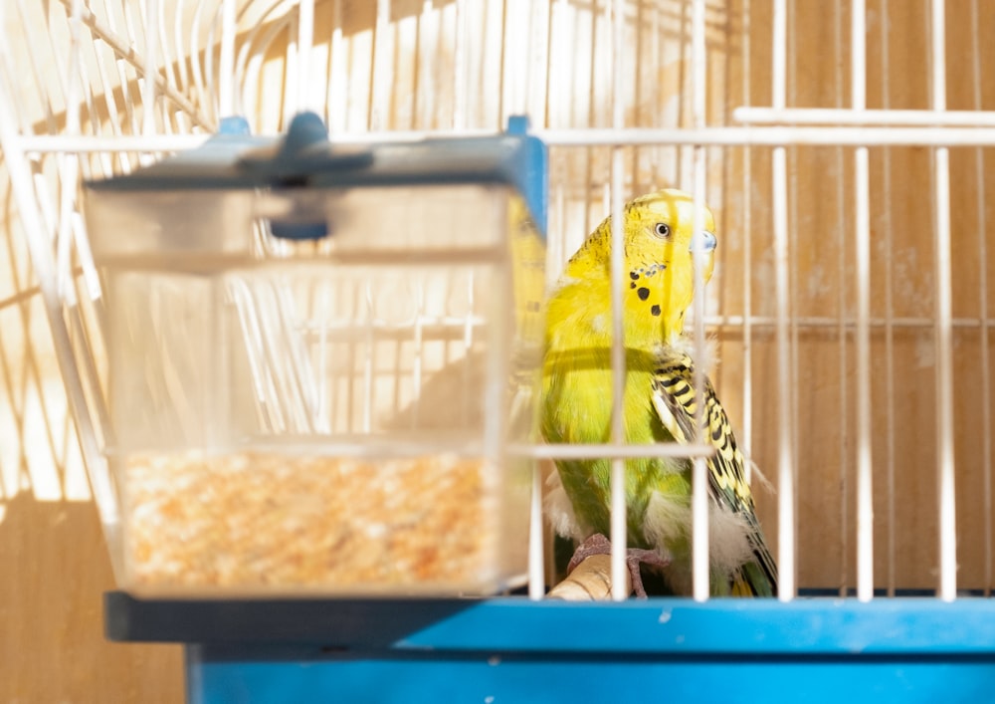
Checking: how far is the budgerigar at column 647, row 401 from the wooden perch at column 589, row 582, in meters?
0.072 m
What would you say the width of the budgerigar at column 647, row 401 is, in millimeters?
51 mm
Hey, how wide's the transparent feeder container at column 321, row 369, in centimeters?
8.7 cm
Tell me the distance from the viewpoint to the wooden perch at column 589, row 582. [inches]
14.7 in
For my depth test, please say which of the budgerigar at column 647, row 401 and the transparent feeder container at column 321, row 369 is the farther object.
the budgerigar
